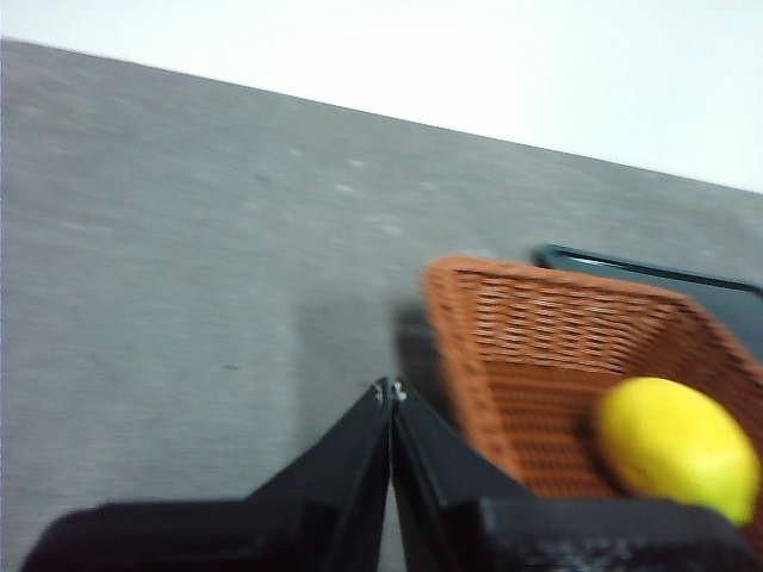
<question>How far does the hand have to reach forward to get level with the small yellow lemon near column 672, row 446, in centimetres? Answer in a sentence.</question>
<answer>The axial distance from the jaws to the small yellow lemon near column 672, row 446 is 8.4 cm.</answer>
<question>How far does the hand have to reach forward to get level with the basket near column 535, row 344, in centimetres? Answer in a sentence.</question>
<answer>The axial distance from the jaws to the basket near column 535, row 344 is 19.1 cm.</answer>
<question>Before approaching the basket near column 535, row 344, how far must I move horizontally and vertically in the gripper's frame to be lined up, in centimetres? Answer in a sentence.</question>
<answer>To line the gripper up with the basket near column 535, row 344 in its own frame, it should move 9.1 cm to the right and 8.1 cm down.</answer>
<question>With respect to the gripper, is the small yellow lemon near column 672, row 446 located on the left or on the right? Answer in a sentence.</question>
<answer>To line up with the small yellow lemon near column 672, row 446, the gripper must shift right.</answer>
